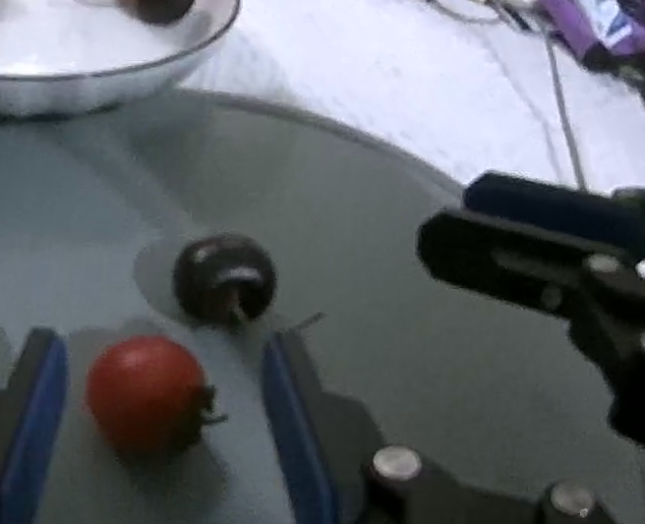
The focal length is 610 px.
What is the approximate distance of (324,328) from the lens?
0.602ft

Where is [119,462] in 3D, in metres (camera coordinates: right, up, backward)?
(-0.047, -0.050, -0.135)

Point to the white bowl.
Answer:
[204, 37]

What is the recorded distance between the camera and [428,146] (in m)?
0.267

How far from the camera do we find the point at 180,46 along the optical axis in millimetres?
239

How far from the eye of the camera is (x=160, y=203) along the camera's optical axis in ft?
0.629

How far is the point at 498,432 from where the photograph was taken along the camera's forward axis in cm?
18.1

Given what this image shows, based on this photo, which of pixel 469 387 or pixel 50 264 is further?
pixel 469 387

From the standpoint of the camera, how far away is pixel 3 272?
0.154 metres

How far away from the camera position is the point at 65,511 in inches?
4.84

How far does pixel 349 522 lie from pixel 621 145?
1.098 feet

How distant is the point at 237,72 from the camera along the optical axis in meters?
0.257

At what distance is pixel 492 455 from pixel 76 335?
128 millimetres

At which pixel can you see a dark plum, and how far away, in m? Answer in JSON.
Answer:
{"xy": [223, 276], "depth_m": 0.155}

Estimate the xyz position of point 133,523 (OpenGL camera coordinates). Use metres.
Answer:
(-0.041, -0.063, -0.128)

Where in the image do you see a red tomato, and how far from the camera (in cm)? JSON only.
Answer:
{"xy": [146, 393], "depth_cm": 12.6}

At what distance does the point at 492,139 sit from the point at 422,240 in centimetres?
16.5

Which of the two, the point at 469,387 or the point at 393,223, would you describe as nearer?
the point at 469,387

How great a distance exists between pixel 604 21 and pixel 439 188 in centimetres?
27.6

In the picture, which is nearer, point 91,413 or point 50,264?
point 91,413
